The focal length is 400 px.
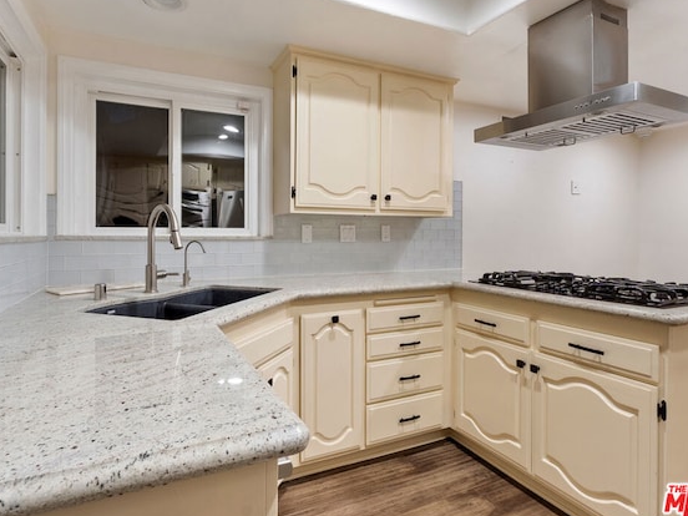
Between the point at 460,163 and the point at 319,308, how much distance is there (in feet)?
5.20

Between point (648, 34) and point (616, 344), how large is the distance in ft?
4.92

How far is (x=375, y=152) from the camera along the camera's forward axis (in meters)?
2.22

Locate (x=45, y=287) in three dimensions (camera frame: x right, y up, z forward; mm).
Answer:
(-1367, -134, 1748)

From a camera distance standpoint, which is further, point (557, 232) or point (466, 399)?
point (557, 232)

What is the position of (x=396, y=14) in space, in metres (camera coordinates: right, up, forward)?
(0.23, 1.06, 1.75)

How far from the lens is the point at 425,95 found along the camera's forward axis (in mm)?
2352

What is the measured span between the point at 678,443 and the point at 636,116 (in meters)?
1.16

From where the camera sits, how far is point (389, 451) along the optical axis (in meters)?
2.09

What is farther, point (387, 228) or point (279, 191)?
point (387, 228)

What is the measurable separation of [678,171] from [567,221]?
1032 millimetres

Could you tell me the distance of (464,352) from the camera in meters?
2.10

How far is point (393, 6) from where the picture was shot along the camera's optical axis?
175 centimetres

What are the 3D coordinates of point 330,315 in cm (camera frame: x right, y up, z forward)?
(-6, -27, 186)

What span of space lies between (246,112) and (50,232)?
1.18 metres

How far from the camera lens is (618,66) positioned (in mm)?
1723

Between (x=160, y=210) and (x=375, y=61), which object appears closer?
(x=160, y=210)

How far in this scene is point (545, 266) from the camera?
10.3ft

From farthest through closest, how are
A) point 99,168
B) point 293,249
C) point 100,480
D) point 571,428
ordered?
point 293,249, point 99,168, point 571,428, point 100,480

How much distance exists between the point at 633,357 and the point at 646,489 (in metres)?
0.44

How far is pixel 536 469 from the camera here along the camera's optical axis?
5.64ft

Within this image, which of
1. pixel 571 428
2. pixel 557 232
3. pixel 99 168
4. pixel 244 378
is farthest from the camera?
pixel 557 232

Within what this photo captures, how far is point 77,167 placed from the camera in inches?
73.6
